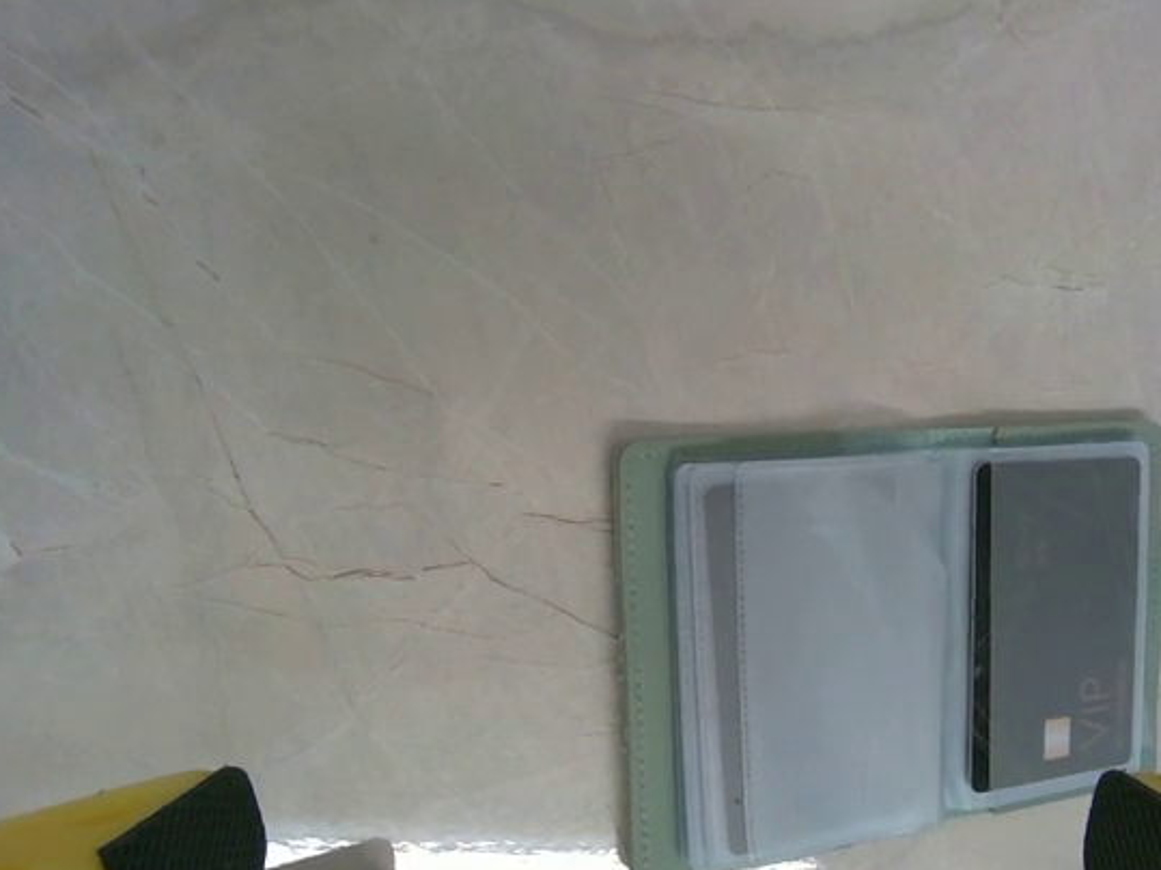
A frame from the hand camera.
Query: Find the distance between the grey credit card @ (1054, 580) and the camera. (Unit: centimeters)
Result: 22cm
